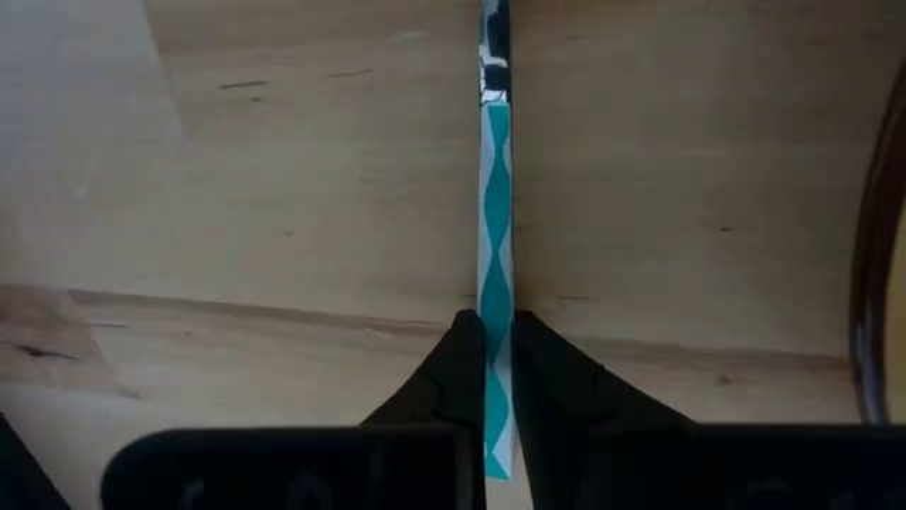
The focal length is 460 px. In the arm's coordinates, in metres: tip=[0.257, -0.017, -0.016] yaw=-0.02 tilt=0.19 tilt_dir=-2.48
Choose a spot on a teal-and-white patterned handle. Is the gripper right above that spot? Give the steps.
Teal-and-white patterned handle: at (496, 213)
Spot straight below the gripper: (500, 321)
Error right in the picture ≈ -0.002 m
Error up in the picture ≈ 0.032 m
Picture right, in the arm's axes = (cos(yaw), sin(yaw)) = (cos(-0.02), sin(-0.02)) = (1.000, -0.020)
Picture up, in the arm's axes = (-sin(yaw), cos(yaw)) = (0.020, 1.000)
Move = error right · picture right + error up · picture up = -0.002 · (1.000, -0.020) + 0.032 · (0.020, 1.000) = (-0.001, 0.032) m
Goal = tip + move = (0.257, -0.017) + (-0.001, 0.032) = (0.256, 0.015) m
Length of the move = √((-0.001)² + 0.032²) = 0.032 m
Lined up (within 0.02 m)? 0.032 ≥ 0.02, so no
